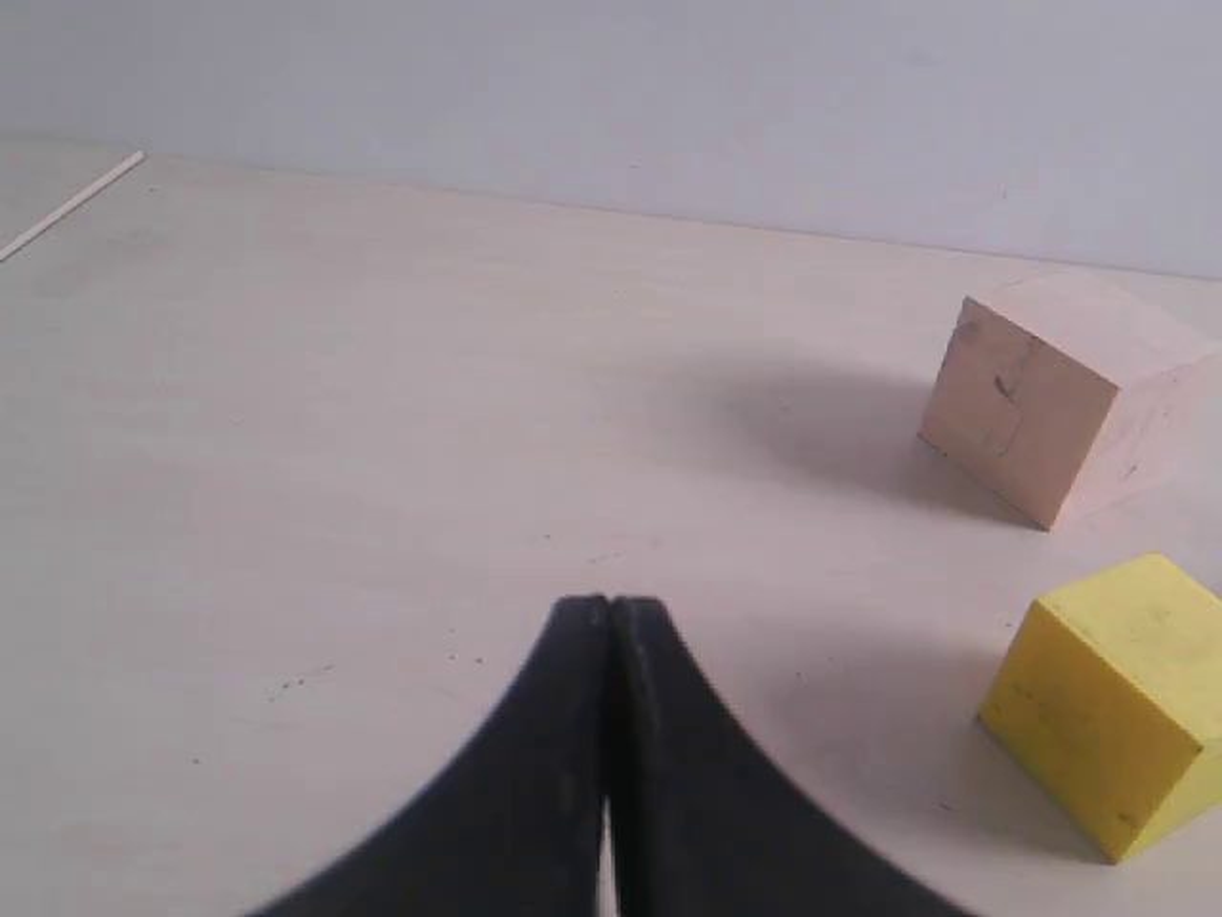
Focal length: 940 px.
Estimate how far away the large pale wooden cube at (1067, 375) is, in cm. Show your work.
Real size ~ 10.7 cm
Endpoints: (998, 493), (1118, 289)
Size in the image = sqrt((1118 - 998)**2 + (493 - 289)**2) = 237 px
Distance = focal length * real size / size in the image = 940 * 10.7 / 237 = 42.4 cm
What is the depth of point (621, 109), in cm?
60.6
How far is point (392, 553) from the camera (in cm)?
36.6
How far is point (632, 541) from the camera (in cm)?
38.3
